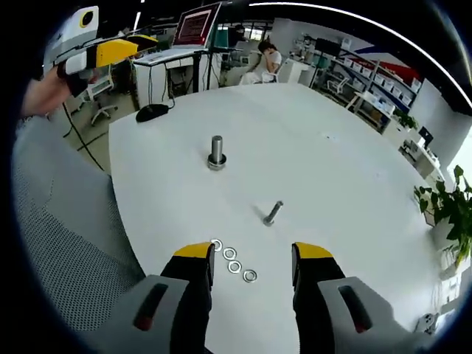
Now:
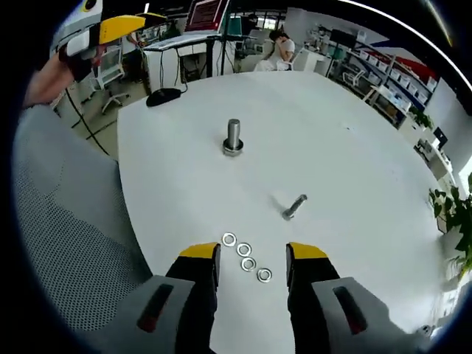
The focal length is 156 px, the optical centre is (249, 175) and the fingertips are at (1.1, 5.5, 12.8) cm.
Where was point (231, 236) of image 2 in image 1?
[218, 242]
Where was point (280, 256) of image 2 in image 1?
[264, 258]
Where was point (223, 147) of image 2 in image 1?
[207, 161]
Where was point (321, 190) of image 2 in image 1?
[300, 197]
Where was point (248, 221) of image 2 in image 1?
[233, 228]
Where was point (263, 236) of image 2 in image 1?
[247, 241]
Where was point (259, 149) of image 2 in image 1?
[242, 161]
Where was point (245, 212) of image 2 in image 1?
[229, 220]
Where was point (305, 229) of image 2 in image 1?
[287, 233]
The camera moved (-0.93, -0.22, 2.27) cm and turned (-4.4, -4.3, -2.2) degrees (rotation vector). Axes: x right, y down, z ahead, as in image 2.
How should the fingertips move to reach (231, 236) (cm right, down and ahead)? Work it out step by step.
Same point in image 1: (218, 242)
Lens distortion: too large to triangulate
Estimated depth ≈ 19.6 cm
Right of the camera ≈ -2.3 cm
Down from the camera ≈ 8.1 cm
From the fingertips = (right, down, depth) - fingertips = (-2.3, 8.1, 19.6) - (1.1, 5.5, 12.8) = (-3.4, 2.6, 6.8) cm
If I closed now, would that point be between the fingertips? no
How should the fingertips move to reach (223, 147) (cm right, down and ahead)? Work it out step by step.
Same point in image 1: (207, 161)
Lens distortion: small
Corrected for the turn = (207, 161) rotated by (4.4, 4.3, 2.2) degrees = (220, 148)
Shift in x = 220 - 223 = -3 px, too small to triangulate
Estimated depth ≈ 27.0 cm
Right of the camera ≈ -4.6 cm
Down from the camera ≈ -5.0 cm
From the fingertips = (right, down, depth) - fingertips = (-4.6, -5.0, 27.0) - (1.1, 5.5, 12.8) = (-5.7, -10.5, 14.2) cm
If I closed now, would that point be between the fingertips? no
